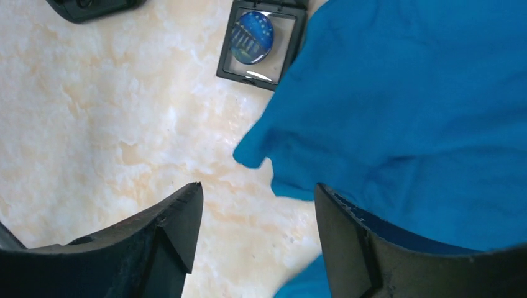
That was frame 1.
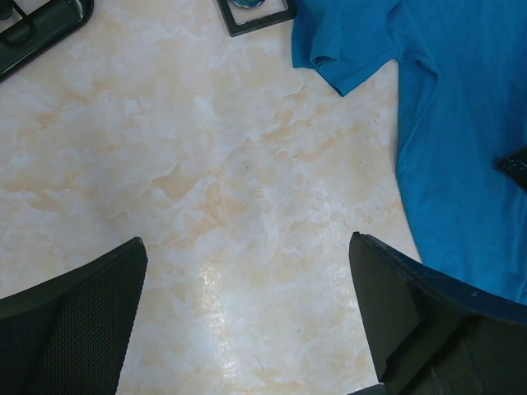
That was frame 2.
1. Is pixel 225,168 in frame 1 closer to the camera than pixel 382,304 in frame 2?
no
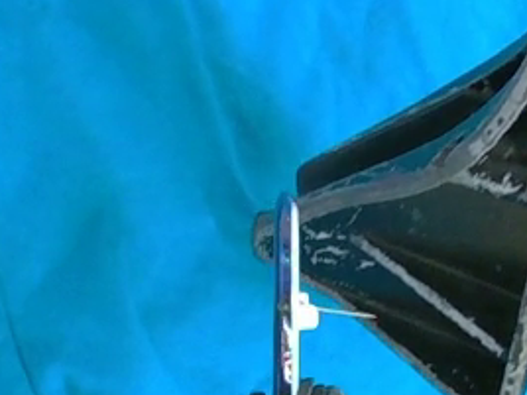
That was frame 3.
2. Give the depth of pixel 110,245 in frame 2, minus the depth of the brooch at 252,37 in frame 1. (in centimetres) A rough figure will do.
9 centimetres
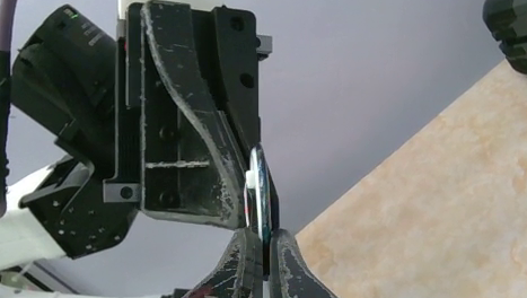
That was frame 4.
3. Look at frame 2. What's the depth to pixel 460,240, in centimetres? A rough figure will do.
39 centimetres
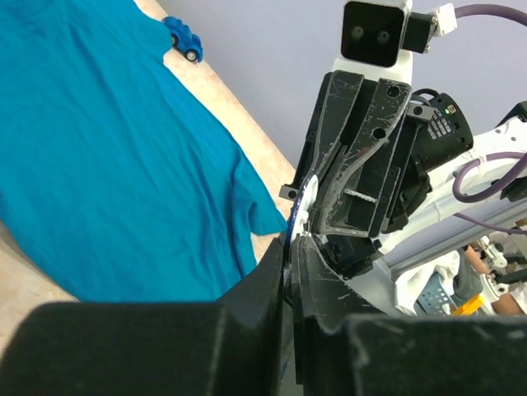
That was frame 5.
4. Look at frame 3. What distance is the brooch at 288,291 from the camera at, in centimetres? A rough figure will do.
13 centimetres
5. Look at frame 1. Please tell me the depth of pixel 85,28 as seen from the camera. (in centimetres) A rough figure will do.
33 centimetres
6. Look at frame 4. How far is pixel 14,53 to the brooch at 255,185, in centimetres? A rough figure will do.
57 centimetres
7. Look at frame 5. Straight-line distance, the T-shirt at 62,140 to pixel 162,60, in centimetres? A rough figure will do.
30 centimetres
